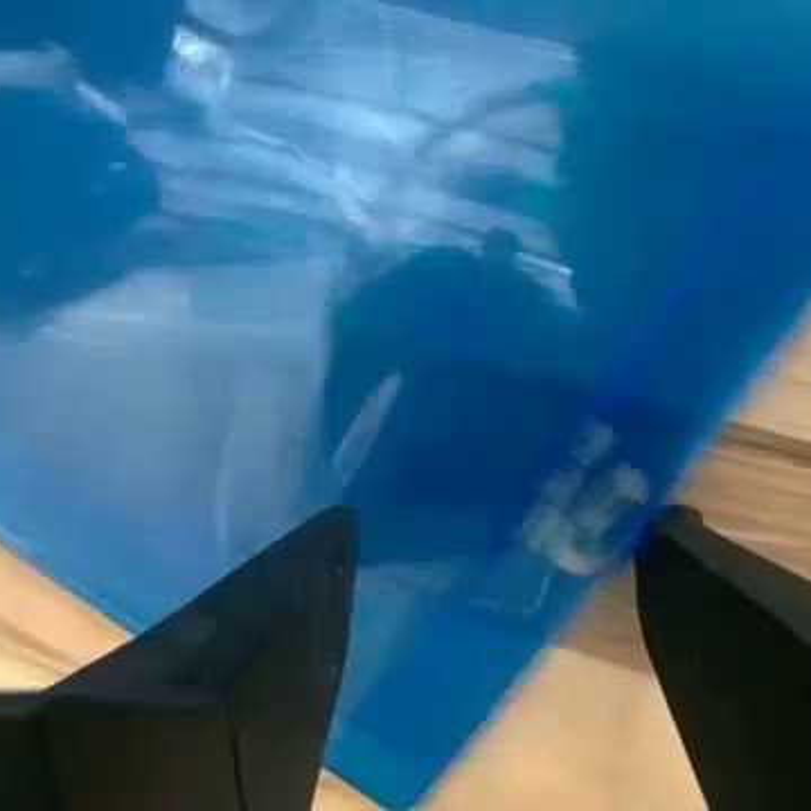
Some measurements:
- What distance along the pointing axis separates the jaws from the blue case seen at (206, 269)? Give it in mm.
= 22
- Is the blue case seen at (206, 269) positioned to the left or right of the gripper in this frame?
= left
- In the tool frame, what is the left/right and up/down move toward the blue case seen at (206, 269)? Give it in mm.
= left by 46, up by 35
